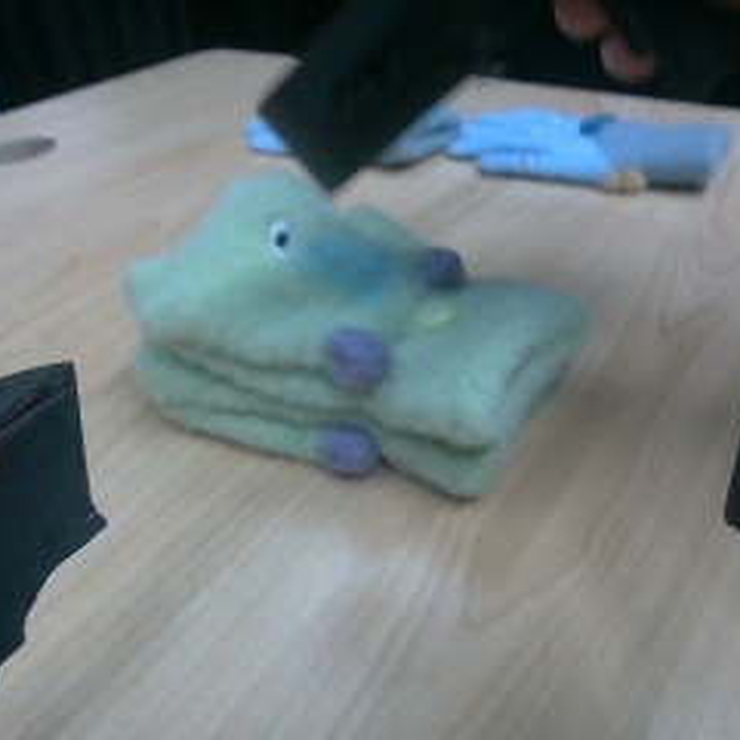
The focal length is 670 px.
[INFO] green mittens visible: true
